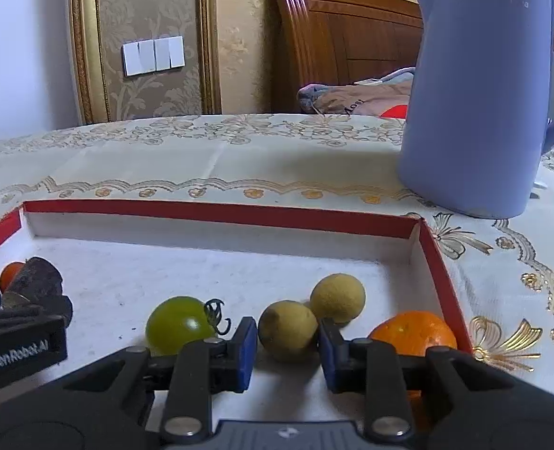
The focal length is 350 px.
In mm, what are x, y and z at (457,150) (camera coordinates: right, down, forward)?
(157, -67, 276)

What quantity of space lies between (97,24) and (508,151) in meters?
0.90

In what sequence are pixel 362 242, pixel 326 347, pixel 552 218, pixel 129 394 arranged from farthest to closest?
pixel 552 218 → pixel 362 242 → pixel 326 347 → pixel 129 394

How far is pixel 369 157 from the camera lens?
0.39m

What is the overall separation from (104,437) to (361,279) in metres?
0.18

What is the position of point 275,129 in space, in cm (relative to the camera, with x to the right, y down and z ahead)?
(-0.2, -13.3, 47.9)

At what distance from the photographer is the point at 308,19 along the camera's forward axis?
1.03 meters

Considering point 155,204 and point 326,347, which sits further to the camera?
point 155,204

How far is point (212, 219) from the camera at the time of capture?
0.758 feet

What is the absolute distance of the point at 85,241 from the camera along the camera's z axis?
0.829 feet

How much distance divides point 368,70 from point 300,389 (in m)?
1.36

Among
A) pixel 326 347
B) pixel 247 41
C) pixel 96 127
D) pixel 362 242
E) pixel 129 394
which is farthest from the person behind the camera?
pixel 247 41

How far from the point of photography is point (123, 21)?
2.434 ft

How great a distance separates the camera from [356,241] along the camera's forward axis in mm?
223

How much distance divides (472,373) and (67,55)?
3.445 ft

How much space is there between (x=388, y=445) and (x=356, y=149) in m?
0.39

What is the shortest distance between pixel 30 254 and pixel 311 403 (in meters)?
0.25

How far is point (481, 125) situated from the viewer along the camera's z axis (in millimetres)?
256

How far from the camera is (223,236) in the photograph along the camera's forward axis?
235 millimetres

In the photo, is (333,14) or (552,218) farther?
(333,14)

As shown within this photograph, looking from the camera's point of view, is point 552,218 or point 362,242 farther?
point 552,218

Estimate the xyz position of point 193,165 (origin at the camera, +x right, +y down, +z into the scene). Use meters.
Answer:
(-0.091, -0.066, 0.378)

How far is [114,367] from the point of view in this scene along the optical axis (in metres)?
0.08
